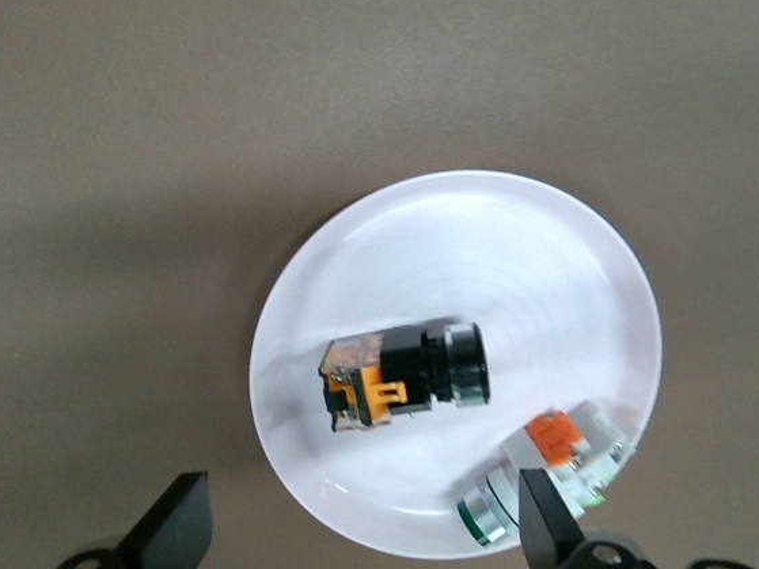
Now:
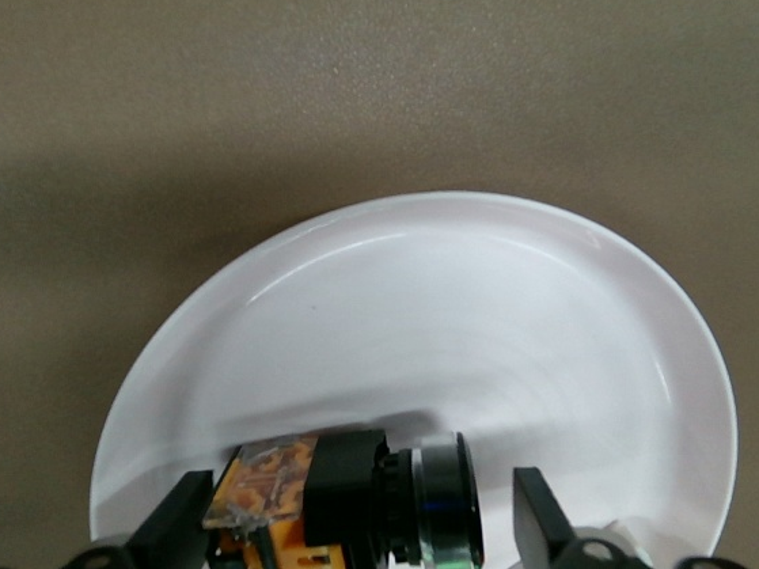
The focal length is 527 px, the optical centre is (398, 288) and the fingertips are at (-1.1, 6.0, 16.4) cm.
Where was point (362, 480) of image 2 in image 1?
[415, 345]
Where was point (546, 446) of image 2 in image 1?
[534, 343]
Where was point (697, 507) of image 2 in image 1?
[638, 385]
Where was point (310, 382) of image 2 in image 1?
[377, 297]
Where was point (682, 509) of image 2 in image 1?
[629, 389]
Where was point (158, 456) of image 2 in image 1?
[283, 347]
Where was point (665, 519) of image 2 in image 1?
[619, 397]
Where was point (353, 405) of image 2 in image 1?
[405, 312]
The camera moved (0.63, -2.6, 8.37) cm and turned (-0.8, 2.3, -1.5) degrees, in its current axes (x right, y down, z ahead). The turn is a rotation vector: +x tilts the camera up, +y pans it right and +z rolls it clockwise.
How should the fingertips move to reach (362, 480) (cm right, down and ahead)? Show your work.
In image 1: (415, 345)
Lens distortion: small
Without the rotation = (415, 345) rotated by (0.8, -2.3, 1.5) degrees = (392, 338)
Shift in y = 338 - 480 = -142 px
Pixels from centre = 338 - 288 = 50 px
Depth = (focal length * move down - pixels from centre * move ahead) / shift = (527 * (-2.6) - 50 * 8.37) / (-142) = (-1370.2 - 418.5) / (-142) = -1788.7 / (-142) = 12.6 cm
Right of the camera = (x - centre x) * depth / focal length = (362 - 398) * 12.6 / 527 = -0.9 cm
Down from the camera = (y - centre y) * depth / focal length = (480 - 288) * 12.6 / 527 = 4.6 cm
Offset = (right, down, depth) - fingertips = (-0.9, 4.6, 12.6) - (-1.1, 6.0, 16.4) = (0.2, -1.4, -3.8) cm
Between the fingers? maybe
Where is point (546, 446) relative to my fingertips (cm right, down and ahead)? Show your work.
In image 1: (534, 343)
Lens distortion: small
Without the rotation = (534, 343) rotated by (0.8, -2.3, 1.5) degrees = (510, 338)
Shift in y = 338 - 446 = -108 px
Pixels from centre = 338 - 288 = 50 px
Depth = (focal length * move down - pixels from centre * move ahead) / shift = (527 * (-2.6) - 50 * 8.37) / (-108) = (-1370.2 - 418.5) / (-108) = -1788.7 / (-108) = 16.6 cm
Right of the camera = (x - centre x) * depth / focal length = (546 - 398) * 16.6 / 527 = 4.7 cm
Down from the camera = (y - centre y) * depth / focal length = (446 - 288) * 16.6 / 527 = 5.0 cm
Offset = (right, down, depth) - fingertips = (4.7, 5.0, 16.6) - (-1.1, 6.0, 16.4) = (5.8, -1.0, 0.2) cm
Between the fingers? no
